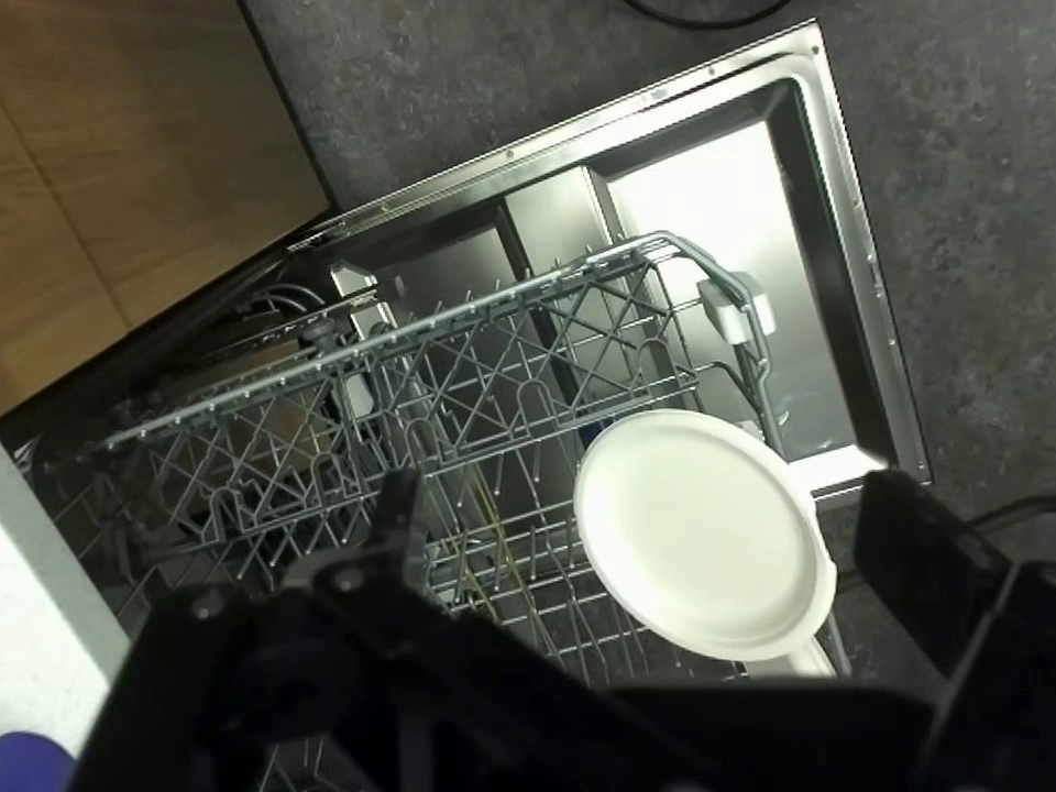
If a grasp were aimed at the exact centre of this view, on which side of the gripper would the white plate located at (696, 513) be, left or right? right
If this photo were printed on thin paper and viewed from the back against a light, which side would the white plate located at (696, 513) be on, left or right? left
